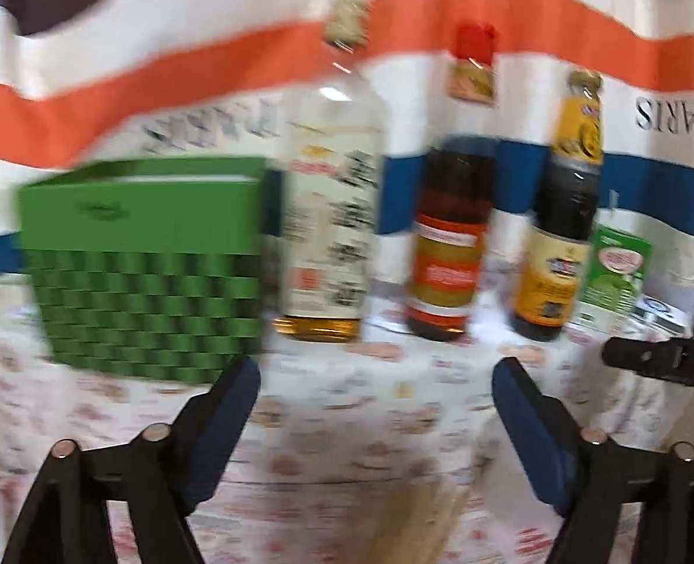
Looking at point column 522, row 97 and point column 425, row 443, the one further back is point column 425, row 443.
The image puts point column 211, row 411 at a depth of 87 millimeters.
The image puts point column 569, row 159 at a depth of 235 millimeters.
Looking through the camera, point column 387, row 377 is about 260 millimeters away.
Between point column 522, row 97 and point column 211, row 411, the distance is 301 millimeters.
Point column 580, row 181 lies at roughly 236 millimeters from the camera.
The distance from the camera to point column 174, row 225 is 173 millimeters.
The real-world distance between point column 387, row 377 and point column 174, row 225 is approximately 179 millimeters.
